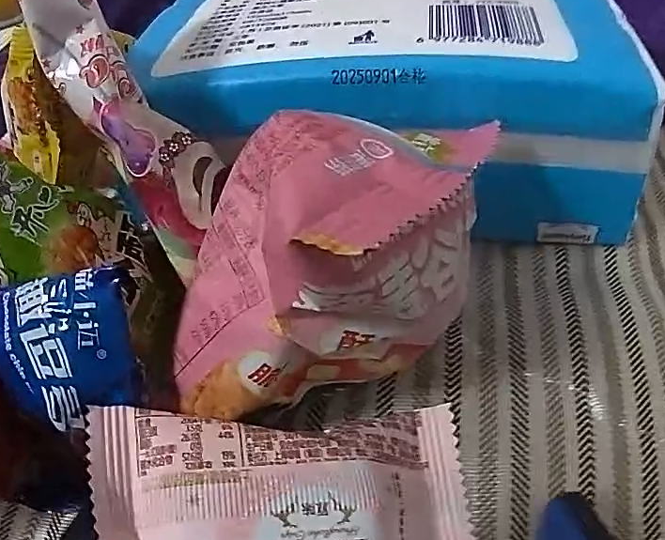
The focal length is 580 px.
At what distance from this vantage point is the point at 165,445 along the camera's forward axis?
4.07 inches

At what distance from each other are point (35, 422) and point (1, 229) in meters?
0.04

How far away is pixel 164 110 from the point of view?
0.490 ft

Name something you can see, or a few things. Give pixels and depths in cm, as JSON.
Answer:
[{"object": "blue tissue pack", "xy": [408, 76], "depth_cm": 13.5}, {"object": "bigger pink bag", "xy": [333, 274], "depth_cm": 8.1}, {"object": "flat pale pink packet", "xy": [286, 536], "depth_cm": 9.5}]

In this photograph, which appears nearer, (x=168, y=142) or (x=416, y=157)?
(x=416, y=157)

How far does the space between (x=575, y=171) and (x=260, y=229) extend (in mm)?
88

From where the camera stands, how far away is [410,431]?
0.13 m

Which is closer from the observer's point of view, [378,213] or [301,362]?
[378,213]

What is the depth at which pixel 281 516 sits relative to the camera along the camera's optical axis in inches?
3.83

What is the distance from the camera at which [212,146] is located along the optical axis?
0.508 ft

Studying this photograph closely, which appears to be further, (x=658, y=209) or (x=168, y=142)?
(x=658, y=209)

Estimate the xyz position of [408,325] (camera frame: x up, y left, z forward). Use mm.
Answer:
(-10, -13, 101)

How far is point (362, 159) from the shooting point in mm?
95

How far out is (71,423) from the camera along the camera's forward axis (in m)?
0.11

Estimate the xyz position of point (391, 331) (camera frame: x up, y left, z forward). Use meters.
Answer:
(-0.011, -0.010, 0.101)

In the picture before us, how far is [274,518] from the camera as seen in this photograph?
97 millimetres

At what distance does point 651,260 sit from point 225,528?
140mm

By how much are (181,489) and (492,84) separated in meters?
0.11
